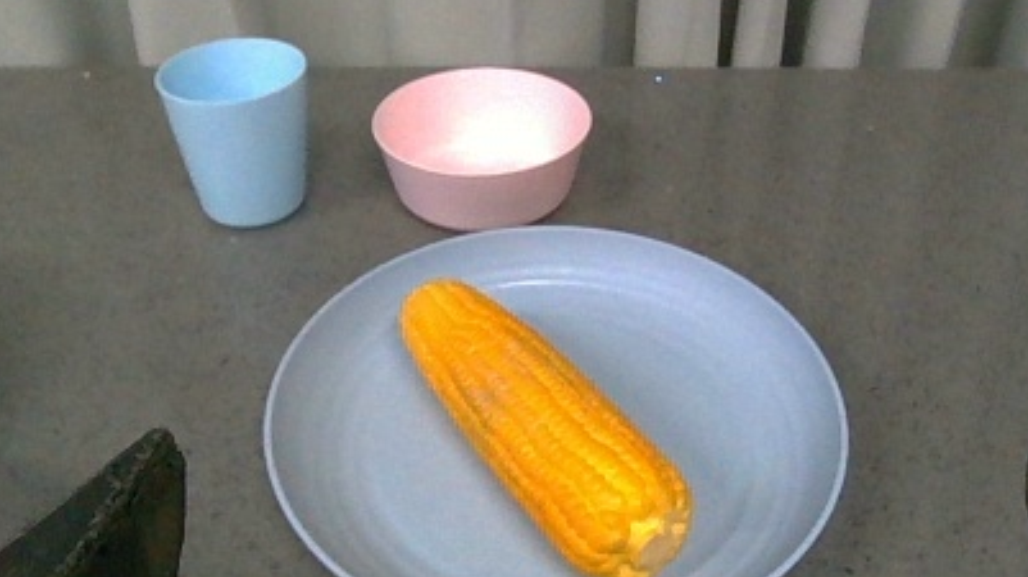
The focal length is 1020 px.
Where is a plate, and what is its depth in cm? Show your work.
Position in the image: (390, 496)
Edge pixels: (265, 441), (847, 441)
Apparent size = 847 − 265 = 582 px
Physical size ≈ 22.2 cm
Distance = focal length × physical size ÷ apparent size = 1020 × 22.2 ÷ 582 = 38.9 cm
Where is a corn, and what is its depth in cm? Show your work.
Position in the image: (572, 457)
Edge pixels: (495, 470), (590, 379)
Apparent size = √((590 − 495)² + (470 − 379)²) = 132 px
Physical size ≈ 4.8 cm
Distance = focal length × physical size ÷ apparent size = 1020 × 4.8 ÷ 132 = 37.1 cm
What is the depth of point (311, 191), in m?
0.593
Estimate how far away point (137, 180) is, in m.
0.601
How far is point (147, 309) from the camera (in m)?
0.501
